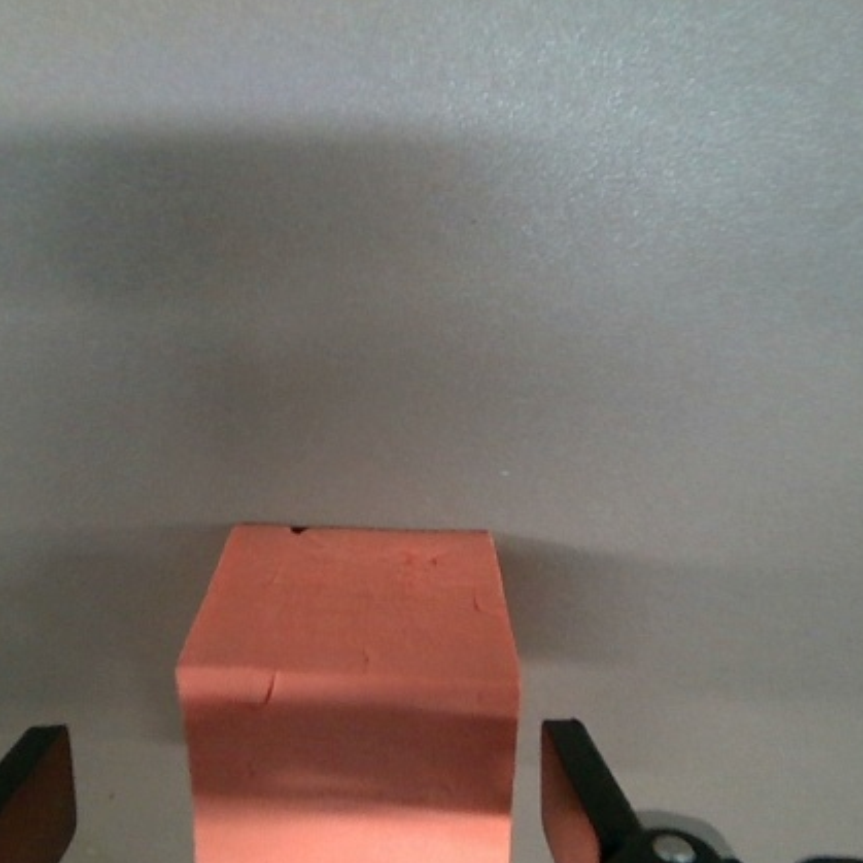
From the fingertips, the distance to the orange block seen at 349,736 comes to 0.018 meters.
